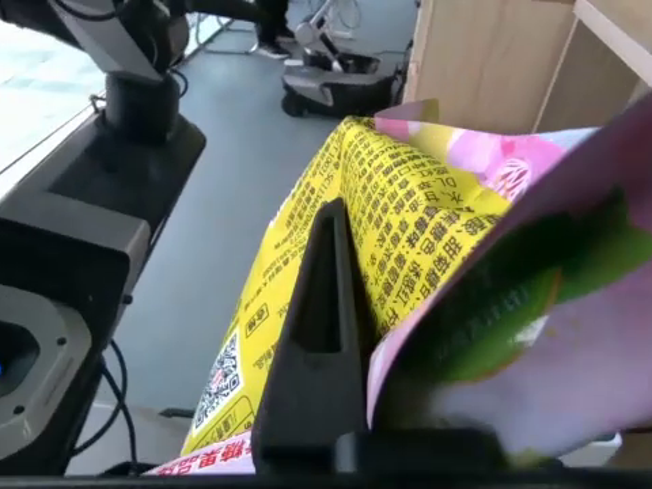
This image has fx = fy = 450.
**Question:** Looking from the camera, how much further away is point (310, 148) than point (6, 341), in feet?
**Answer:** by 6 ft

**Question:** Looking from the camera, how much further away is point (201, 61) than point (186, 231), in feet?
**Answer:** by 4 ft

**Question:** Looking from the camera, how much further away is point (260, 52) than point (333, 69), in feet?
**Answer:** by 2 ft

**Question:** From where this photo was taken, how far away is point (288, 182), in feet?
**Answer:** It's roughly 6 ft from the lens.

